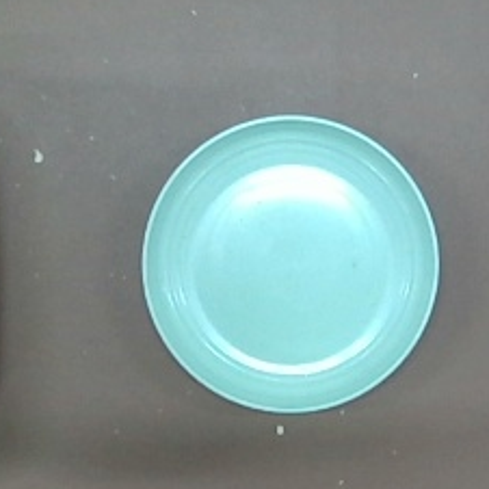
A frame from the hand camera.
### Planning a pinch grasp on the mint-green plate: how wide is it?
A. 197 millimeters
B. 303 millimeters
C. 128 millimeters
A

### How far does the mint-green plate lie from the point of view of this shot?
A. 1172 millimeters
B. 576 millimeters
B

